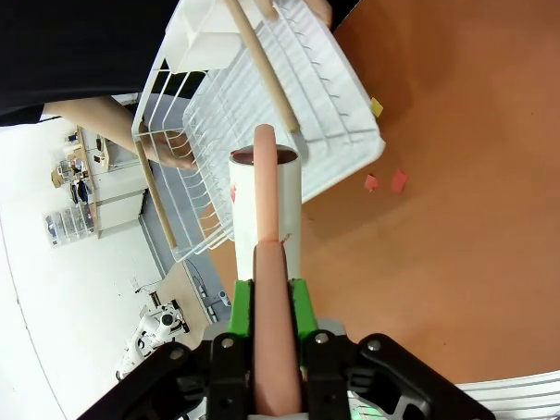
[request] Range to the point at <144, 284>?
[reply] The point at <144, 284> sits about 538.7 cm away.
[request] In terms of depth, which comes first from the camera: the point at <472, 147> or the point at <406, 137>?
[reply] The point at <472, 147> is closer to the camera.
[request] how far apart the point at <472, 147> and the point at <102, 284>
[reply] Around 574.0 cm.
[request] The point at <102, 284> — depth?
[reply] About 494.9 cm.
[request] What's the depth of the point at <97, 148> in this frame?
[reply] 436.1 cm from the camera.
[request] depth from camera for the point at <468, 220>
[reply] It's about 39.0 cm away.
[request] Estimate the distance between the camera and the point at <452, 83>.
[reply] 36.0 cm or so.
